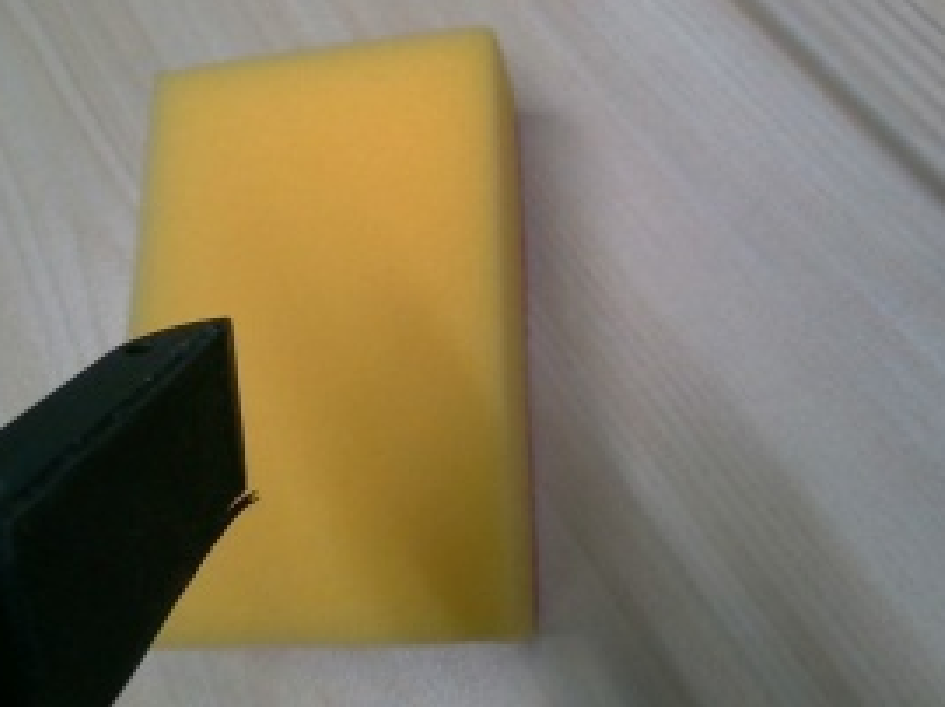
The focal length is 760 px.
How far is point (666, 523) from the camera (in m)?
0.142
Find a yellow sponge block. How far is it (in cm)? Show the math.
Position in the image: (330, 197)
Opposite edges: (318, 49), (341, 640)
Apparent size = √((341 - 318)² + (640 - 49)²) = 591 px
Real size ≈ 10.7 cm
Distance = focal length · real size / apparent size = 760 · 10.7 / 591 = 13.8 cm
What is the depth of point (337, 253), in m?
0.136
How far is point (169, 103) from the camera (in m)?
0.151
